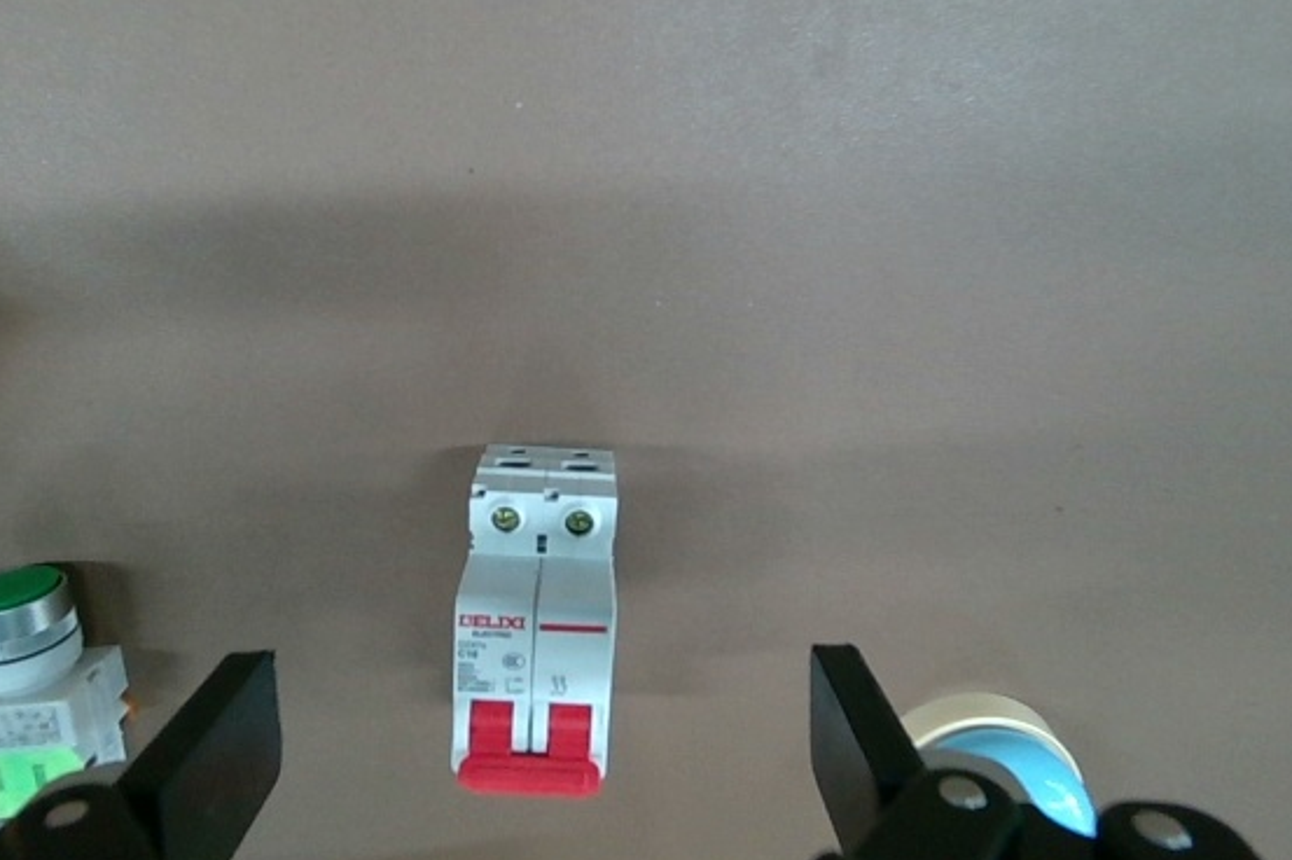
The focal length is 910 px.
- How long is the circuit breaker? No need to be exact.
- 86 millimeters
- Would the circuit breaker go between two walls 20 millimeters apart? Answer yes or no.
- No
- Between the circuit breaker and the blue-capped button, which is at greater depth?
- The blue-capped button
